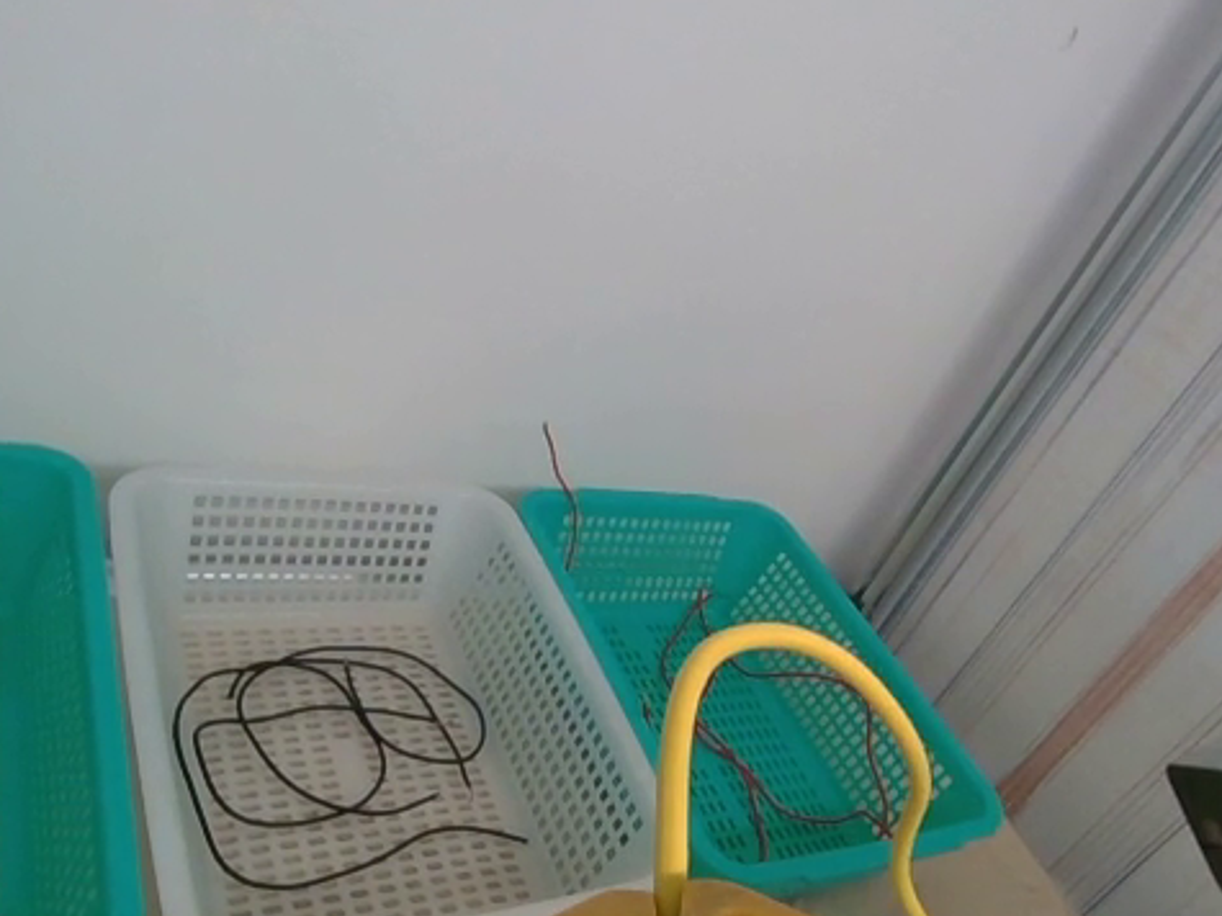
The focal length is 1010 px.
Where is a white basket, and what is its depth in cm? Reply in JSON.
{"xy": [240, 567], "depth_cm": 66.6}
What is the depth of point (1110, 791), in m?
0.859
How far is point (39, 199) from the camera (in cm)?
57.5
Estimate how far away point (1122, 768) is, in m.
0.849
